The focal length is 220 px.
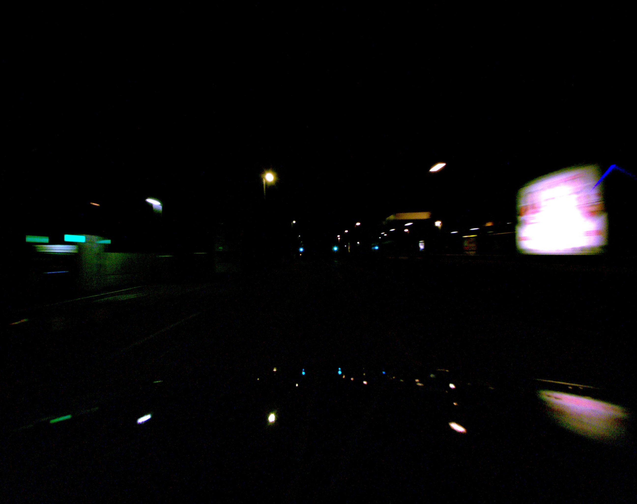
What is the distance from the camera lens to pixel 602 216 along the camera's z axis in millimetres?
3772

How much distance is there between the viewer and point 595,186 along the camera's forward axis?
3868 millimetres

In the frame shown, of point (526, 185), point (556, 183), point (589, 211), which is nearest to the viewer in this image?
point (589, 211)

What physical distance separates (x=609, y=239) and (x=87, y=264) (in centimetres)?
1445

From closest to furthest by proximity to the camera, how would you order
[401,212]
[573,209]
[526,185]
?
[573,209]
[526,185]
[401,212]

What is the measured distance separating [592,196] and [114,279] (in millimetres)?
16129

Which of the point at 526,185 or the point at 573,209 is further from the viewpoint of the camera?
the point at 526,185

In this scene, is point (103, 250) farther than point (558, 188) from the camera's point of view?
Yes

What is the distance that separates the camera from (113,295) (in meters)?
8.87

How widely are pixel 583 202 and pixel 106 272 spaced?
52.8 feet

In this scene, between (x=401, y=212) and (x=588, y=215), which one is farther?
(x=401, y=212)

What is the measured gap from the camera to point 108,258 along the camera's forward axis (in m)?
10.4

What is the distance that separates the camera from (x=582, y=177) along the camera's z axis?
400 cm

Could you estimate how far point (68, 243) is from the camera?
7987 millimetres

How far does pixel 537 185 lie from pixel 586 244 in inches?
60.5

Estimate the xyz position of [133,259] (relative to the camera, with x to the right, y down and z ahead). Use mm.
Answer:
(-9420, 252, 11335)

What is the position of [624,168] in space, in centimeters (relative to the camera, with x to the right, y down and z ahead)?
(3686, -1038, 2703)

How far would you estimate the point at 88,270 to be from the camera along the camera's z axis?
8.44m

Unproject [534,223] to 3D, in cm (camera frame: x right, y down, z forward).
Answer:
(474, -68, 494)

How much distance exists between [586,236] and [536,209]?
1088mm

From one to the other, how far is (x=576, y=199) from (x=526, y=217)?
0.94 m

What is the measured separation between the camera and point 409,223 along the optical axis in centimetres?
1526

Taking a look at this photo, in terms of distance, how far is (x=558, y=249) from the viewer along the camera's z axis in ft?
14.6
